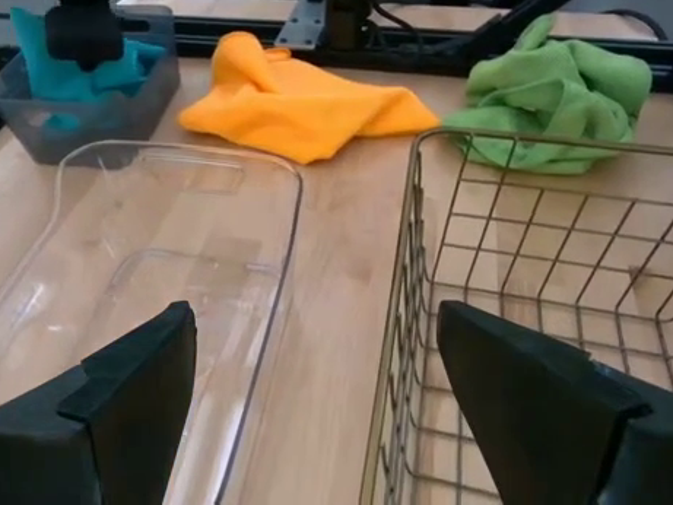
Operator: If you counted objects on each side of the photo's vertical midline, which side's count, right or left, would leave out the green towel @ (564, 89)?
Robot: Left
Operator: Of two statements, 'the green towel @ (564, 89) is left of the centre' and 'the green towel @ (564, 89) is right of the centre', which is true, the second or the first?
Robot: The second
